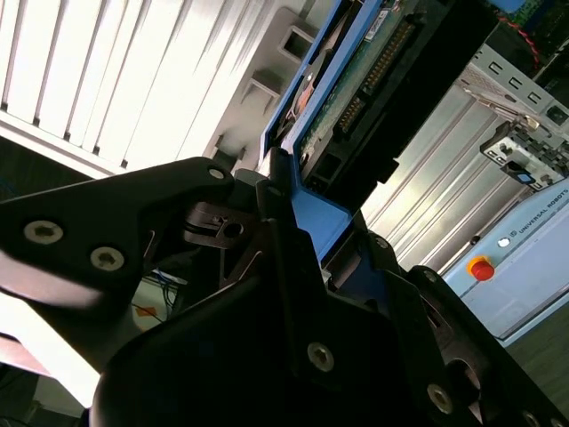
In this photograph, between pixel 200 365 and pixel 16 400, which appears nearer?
pixel 200 365

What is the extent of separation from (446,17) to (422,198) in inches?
17.36

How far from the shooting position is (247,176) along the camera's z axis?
0.424 ft

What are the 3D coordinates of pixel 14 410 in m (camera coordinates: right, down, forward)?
(-1.398, 1.034, 1.813)

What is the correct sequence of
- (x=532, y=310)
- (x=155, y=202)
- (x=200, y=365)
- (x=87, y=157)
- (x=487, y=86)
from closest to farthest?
(x=200, y=365) → (x=155, y=202) → (x=487, y=86) → (x=87, y=157) → (x=532, y=310)

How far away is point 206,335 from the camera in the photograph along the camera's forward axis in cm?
6.7

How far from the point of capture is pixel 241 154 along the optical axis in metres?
0.466

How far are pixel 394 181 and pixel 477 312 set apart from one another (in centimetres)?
28.4

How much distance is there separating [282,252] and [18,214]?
5.6 centimetres

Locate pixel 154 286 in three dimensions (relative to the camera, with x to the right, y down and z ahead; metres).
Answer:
(-0.540, 0.311, 1.462)

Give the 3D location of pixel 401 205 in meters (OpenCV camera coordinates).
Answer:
(0.174, -0.009, 0.522)

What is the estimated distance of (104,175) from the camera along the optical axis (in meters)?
0.498

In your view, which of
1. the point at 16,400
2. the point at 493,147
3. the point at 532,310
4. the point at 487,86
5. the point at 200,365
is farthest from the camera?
the point at 16,400

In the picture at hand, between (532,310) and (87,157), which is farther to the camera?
(532,310)

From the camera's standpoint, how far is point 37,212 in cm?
7.1

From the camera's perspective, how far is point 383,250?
126mm

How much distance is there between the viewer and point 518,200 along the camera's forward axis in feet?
1.610

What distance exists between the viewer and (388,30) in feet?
0.380

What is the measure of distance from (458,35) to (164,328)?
0.116 metres

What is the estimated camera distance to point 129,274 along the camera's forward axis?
0.069 metres

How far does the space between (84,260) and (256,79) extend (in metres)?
0.366
